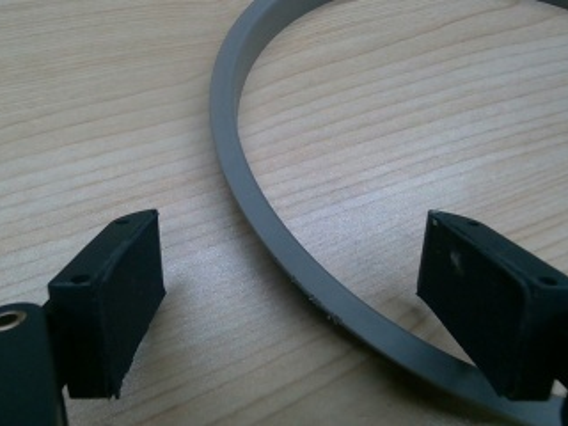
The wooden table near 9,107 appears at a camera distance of 137 millimeters.
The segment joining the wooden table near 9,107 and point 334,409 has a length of 152 millimeters.
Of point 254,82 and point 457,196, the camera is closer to point 457,196.
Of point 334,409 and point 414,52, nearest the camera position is point 334,409.
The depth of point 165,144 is 133 millimeters.
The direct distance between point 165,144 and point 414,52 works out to 114 millimeters.
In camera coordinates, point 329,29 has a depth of 175 millimeters.
